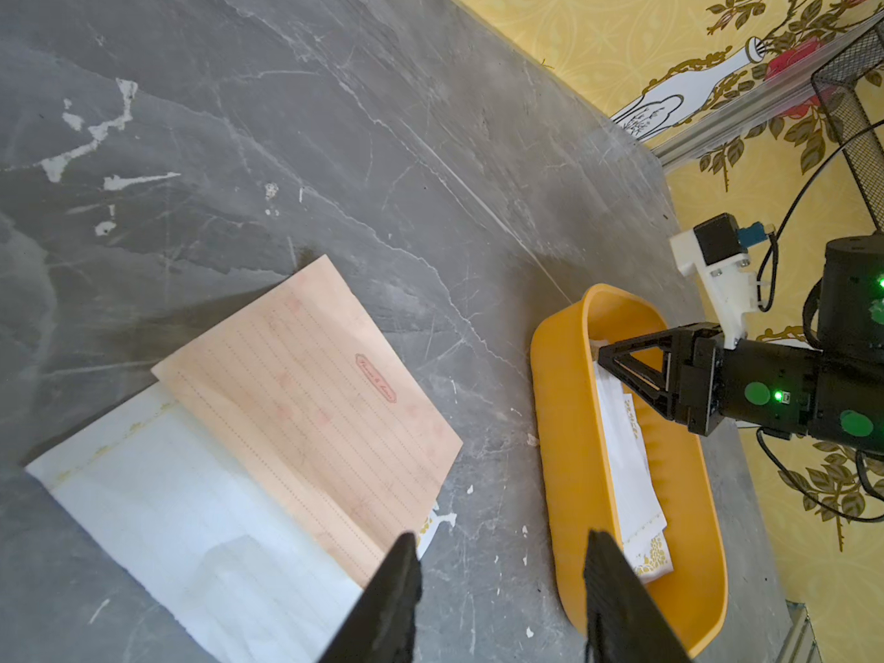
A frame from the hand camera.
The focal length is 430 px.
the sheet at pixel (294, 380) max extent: 13.8cm
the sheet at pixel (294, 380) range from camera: 20.8cm
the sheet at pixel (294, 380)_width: 9.6cm
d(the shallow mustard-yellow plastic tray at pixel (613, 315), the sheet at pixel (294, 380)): 26.2cm
